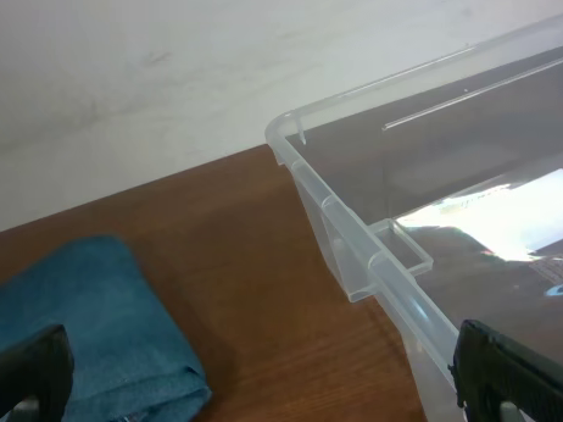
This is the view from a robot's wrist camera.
In the image, should the blue cloth at (83, 289) move up or down to reach the container at (473, 165)?
up
Going sideways, which direction moves the gripper away from the container at (473, 165): right or left?
left
Reply with right or left: which side of the blue cloth at (83, 289) is the container at (473, 165) on in the image?
right
